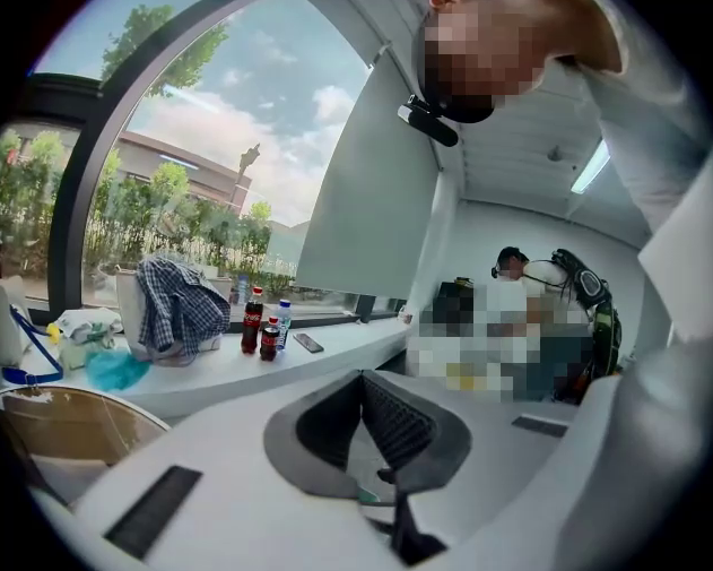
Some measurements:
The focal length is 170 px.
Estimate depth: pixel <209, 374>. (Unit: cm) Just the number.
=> 35.5
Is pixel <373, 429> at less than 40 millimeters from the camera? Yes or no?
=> no
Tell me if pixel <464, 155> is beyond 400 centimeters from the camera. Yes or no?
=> no
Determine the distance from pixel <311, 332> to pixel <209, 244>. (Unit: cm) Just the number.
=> 64.0
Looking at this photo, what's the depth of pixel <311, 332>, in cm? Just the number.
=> 90.0
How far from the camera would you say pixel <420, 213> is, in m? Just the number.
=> 1.706
